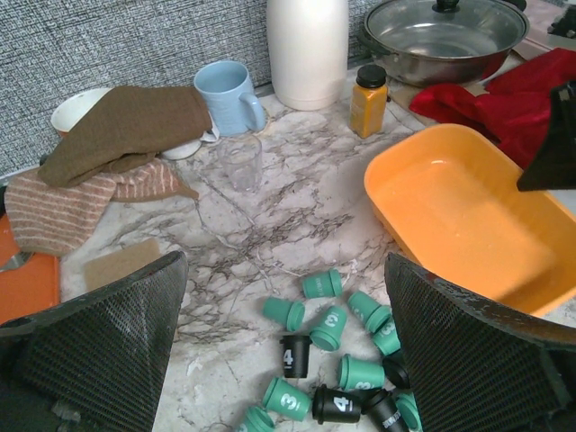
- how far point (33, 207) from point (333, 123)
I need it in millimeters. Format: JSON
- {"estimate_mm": 477}
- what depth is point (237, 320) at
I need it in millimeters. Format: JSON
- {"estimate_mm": 420}
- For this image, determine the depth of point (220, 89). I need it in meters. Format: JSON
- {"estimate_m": 0.599}
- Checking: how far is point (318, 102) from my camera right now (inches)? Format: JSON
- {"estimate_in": 24.3}
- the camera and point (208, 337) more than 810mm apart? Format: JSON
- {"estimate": false}
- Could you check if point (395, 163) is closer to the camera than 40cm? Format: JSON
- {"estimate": false}
